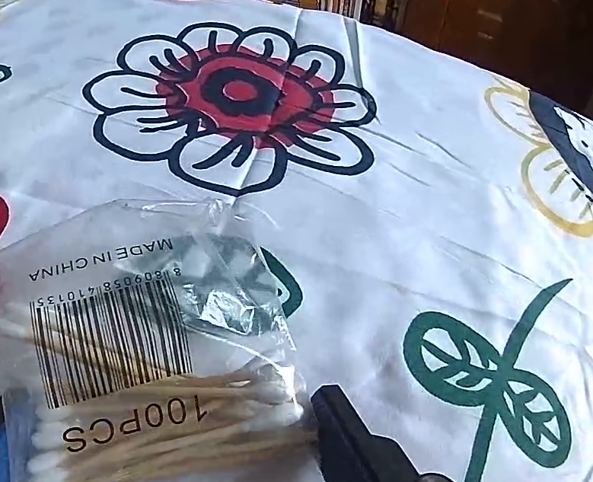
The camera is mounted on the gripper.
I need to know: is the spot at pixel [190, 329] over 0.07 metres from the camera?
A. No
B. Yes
B
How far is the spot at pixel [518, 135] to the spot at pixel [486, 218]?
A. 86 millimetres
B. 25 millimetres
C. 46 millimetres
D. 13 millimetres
A
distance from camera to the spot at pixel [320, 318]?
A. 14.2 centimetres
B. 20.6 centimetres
A
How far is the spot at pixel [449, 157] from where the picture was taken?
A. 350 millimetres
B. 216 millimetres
B
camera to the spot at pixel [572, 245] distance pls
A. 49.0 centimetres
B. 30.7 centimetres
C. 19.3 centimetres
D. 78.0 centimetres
C
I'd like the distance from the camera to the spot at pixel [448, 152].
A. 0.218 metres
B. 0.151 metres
A
